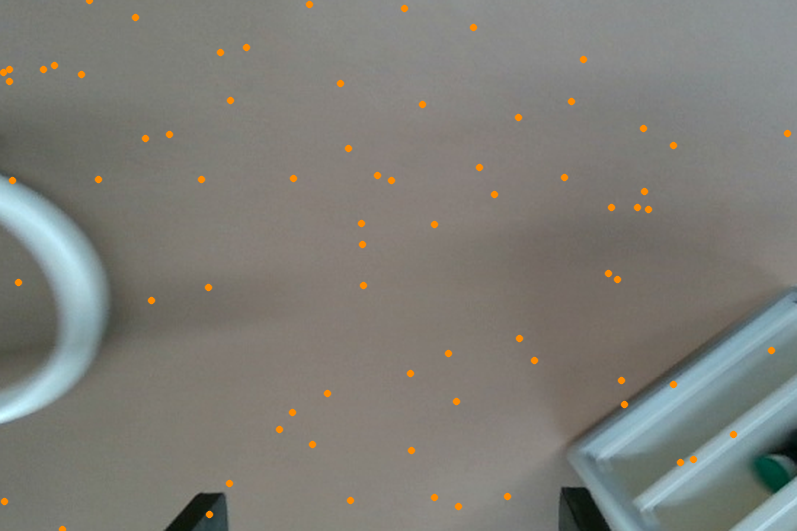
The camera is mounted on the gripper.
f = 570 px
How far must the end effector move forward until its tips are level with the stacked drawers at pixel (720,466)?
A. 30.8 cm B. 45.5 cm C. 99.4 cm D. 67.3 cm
A
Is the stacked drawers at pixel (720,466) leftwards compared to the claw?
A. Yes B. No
B
